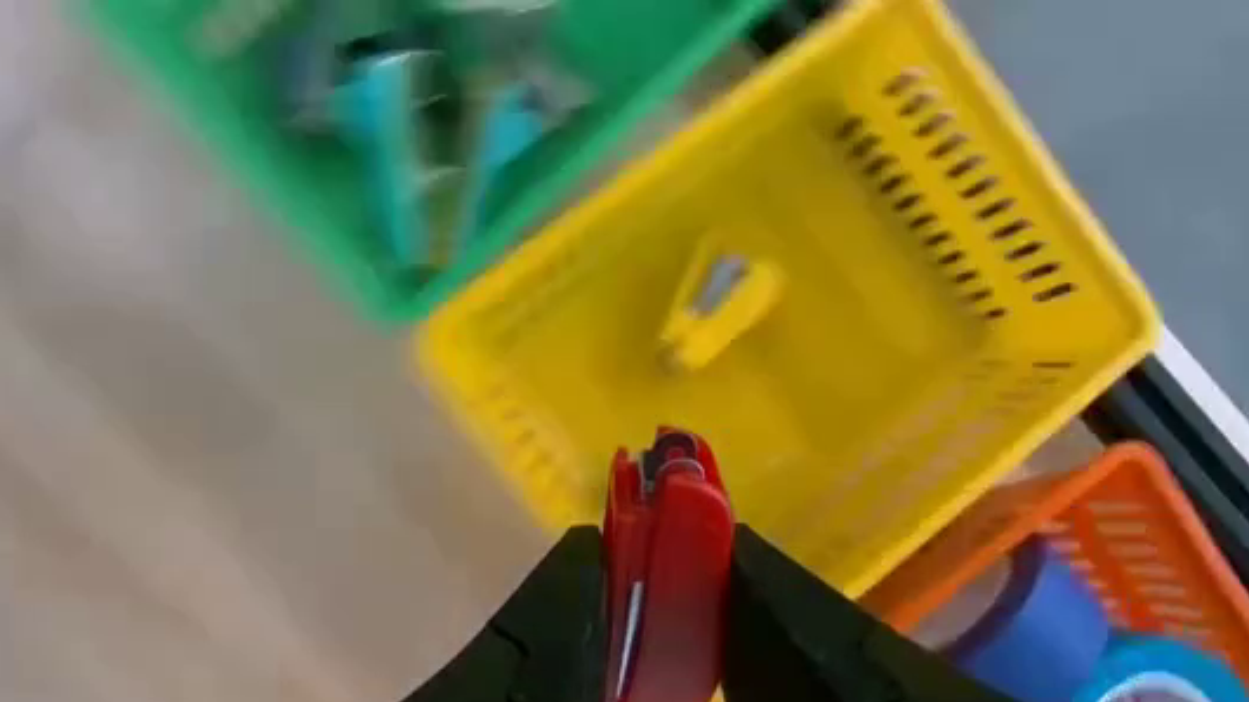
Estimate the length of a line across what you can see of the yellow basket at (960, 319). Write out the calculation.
True size ≈ 15.2 cm
Edges: (552, 524), (1045, 155)
Apparent size = √((1045 - 552)² + (524 - 155)²) = 616 px
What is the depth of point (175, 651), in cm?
22.1
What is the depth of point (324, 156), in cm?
22.0
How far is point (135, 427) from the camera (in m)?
0.221
